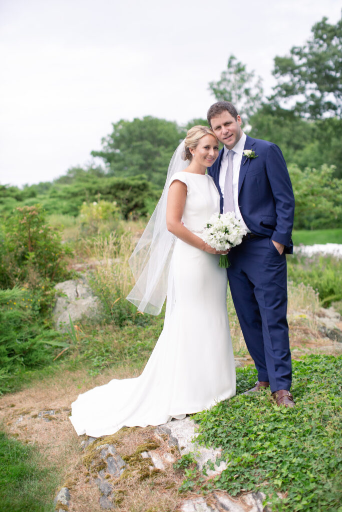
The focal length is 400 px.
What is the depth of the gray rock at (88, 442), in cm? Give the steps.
Edges: (82, 448), (94, 437)
Physical span ~ 15.2 cm
Apparent span = sqrt((94 - 82)**2 + (448 - 437)**2) = 16 px
Distance from the camera = focal length * physical span / apparent span = 400 * 15.2 / 16 = 380.0 cm
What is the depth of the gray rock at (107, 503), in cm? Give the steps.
Edges: (100, 504), (114, 504)
Physical span ~ 10.3 cm
Apparent span = 114 - 100 = 14 px
Distance from the camera = focal length * physical span / apparent span = 400 * 10.3 / 14 = 294.3 cm
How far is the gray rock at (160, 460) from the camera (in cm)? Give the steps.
Edges: (148, 455), (174, 458)
Physical span ~ 20.7 cm
Apparent span = sqrt((174 - 148)**2 + (458 - 455)**2) = 26 px
Distance from the camera = focal length * physical span / apparent span = 400 * 20.7 / 26 = 318.5 cm
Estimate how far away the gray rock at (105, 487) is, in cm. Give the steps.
Edges: (98, 478), (108, 495)
Physical span ~ 15.5 cm
Apparent span = sqrt((108 - 98)**2 + (495 - 478)**2) = 20 px
Distance from the camera = focal length * physical span / apparent span = 400 * 15.5 / 20 = 310.0 cm
